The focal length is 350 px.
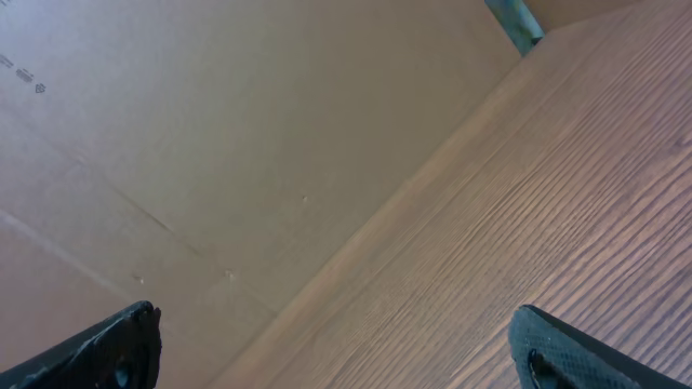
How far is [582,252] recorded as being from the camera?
280mm

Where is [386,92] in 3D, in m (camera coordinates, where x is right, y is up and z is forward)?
(0.076, 0.175, 0.607)

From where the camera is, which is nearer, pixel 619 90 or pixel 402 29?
pixel 619 90

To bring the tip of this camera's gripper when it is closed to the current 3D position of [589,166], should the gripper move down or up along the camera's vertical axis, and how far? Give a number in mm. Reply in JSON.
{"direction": "up", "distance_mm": 60}

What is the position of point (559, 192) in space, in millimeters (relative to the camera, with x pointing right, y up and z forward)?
(214, 0, 344)

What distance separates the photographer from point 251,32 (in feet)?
1.806

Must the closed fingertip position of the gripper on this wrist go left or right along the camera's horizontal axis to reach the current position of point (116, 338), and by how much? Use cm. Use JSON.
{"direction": "left", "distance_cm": 4.9}

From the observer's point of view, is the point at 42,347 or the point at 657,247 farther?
the point at 42,347

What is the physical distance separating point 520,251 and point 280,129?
0.409 metres

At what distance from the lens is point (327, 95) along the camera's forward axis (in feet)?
1.939

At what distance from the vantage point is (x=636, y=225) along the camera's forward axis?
262 mm

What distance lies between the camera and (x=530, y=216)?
1.148ft

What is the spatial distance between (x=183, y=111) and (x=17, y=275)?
0.378 meters

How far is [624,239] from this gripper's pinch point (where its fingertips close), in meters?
0.270

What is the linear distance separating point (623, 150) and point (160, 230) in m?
0.634

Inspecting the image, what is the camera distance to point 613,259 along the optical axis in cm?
25.7

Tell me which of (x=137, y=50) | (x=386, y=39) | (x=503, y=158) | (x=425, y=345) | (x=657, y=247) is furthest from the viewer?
(x=386, y=39)

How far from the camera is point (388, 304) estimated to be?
0.422 m

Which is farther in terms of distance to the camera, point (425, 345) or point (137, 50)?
point (137, 50)

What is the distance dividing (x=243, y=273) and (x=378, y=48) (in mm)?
459

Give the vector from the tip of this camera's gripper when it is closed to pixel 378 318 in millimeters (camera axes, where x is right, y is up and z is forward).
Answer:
(43, -114, 323)

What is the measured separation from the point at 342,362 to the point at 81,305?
48.1 centimetres

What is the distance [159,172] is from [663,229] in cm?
61.8

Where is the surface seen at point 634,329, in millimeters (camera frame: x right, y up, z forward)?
(182, -85, 217)

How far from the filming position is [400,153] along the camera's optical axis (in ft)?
2.072

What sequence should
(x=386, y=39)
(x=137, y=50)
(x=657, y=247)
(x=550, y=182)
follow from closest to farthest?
1. (x=657, y=247)
2. (x=550, y=182)
3. (x=137, y=50)
4. (x=386, y=39)

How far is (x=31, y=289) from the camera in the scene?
1.876ft
